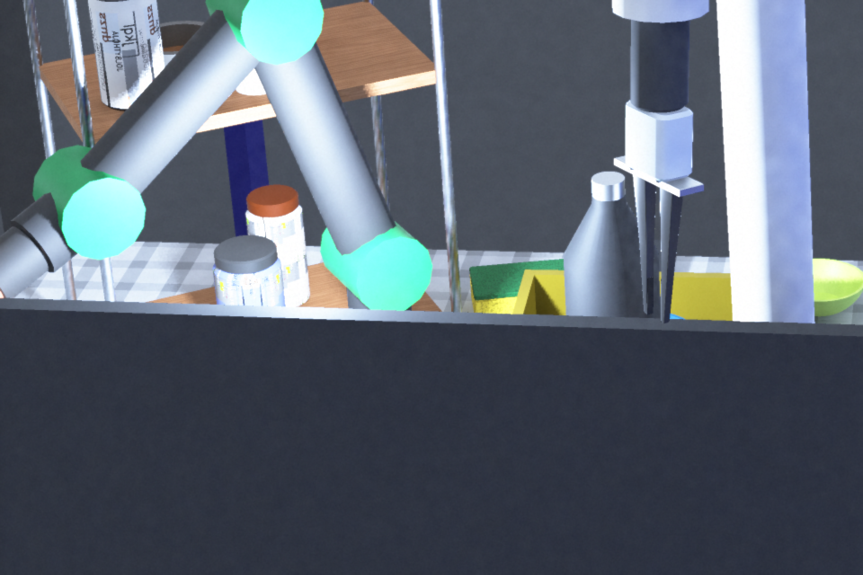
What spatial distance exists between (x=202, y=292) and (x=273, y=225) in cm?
15.4

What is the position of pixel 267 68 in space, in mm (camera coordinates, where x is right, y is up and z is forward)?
(-153, 204, 2438)

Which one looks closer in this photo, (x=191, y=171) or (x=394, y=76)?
(x=394, y=76)

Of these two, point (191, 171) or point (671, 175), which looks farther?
point (191, 171)

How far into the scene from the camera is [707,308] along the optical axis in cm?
271.3

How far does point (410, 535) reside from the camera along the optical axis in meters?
2.295

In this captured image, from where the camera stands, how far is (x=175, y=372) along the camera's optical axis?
2.263 m

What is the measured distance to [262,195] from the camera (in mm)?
2787

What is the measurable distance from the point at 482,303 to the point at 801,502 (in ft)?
2.145

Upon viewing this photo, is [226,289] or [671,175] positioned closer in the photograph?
[671,175]

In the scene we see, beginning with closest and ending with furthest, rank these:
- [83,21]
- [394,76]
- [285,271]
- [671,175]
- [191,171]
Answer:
[671,175]
[394,76]
[285,271]
[191,171]
[83,21]

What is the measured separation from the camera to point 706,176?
5.187m

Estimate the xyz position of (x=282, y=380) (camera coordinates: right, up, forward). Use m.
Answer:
(-0.128, -0.080, 2.246)

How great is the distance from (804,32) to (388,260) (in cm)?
55.3

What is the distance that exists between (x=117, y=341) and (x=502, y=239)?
2770 millimetres

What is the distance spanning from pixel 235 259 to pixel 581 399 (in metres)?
0.599

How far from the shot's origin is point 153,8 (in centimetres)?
254.9

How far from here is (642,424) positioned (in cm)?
219.8

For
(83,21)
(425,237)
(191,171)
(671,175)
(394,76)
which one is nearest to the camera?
(671,175)

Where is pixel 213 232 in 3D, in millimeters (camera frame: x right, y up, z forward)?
(-427, 108, 5107)

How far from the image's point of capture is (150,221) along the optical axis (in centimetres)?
517.0

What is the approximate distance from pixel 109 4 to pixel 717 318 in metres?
0.709

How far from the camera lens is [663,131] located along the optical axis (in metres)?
1.943
